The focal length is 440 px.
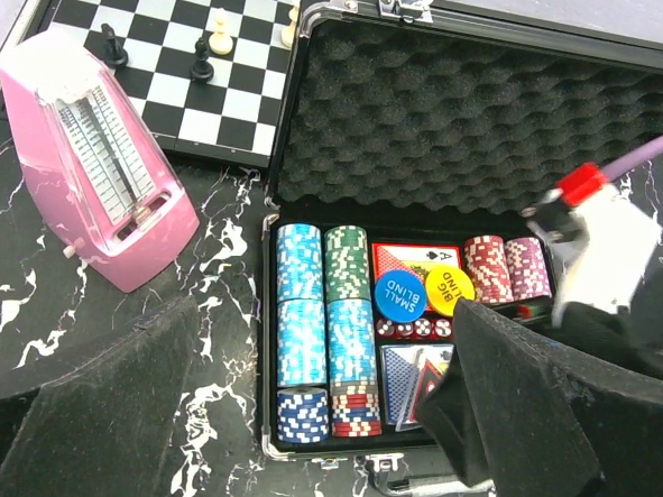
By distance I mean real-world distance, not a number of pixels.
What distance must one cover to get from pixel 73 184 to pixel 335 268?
0.21m

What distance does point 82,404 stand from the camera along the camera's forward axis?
0.08 metres

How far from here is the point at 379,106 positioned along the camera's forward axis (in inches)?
11.78

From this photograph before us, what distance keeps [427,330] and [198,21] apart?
40.4 centimetres

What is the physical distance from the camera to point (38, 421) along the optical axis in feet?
0.22

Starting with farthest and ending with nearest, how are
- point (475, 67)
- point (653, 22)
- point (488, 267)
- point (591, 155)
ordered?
1. point (653, 22)
2. point (488, 267)
3. point (591, 155)
4. point (475, 67)

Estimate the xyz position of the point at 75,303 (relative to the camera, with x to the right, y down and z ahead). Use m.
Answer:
(-0.214, 0.046, 0.364)

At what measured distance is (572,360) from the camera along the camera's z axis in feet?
0.30

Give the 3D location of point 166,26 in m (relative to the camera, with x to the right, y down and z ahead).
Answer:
(-0.175, -0.236, 0.466)

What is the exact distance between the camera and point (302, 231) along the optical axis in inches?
15.16

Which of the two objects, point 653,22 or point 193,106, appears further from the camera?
point 653,22

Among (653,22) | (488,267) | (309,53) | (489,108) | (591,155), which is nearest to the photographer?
(309,53)

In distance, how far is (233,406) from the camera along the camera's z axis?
14.29 inches

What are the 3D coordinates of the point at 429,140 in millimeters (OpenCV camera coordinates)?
(75, -83, 339)

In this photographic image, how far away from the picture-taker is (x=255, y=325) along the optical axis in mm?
392

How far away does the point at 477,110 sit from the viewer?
1.000ft

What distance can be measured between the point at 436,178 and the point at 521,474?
1.021 feet

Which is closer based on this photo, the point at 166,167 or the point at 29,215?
the point at 166,167

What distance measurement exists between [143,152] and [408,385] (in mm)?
276

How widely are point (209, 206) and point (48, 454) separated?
0.37m

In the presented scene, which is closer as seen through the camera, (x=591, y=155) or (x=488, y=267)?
(x=591, y=155)

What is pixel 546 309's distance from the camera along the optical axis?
0.23 meters

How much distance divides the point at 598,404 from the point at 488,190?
14.20 inches
